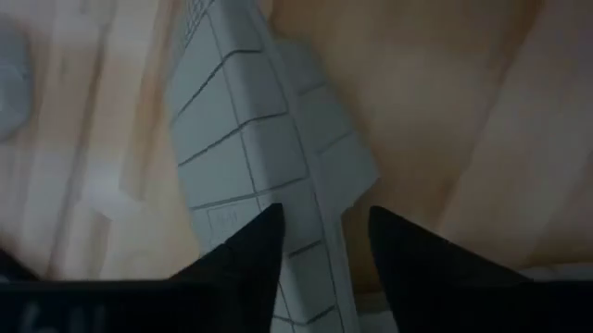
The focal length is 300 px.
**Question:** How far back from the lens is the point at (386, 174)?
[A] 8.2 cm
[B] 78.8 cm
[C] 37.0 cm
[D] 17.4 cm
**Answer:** D

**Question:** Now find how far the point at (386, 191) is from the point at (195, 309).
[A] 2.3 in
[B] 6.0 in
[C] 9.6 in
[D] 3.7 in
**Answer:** B

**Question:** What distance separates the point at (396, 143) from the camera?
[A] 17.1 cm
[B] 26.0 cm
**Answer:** A

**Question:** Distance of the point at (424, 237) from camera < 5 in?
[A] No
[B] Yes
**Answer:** B

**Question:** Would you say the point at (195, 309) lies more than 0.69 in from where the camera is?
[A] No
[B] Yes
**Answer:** B

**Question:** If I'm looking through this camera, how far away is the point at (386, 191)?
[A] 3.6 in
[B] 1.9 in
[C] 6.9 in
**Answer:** C

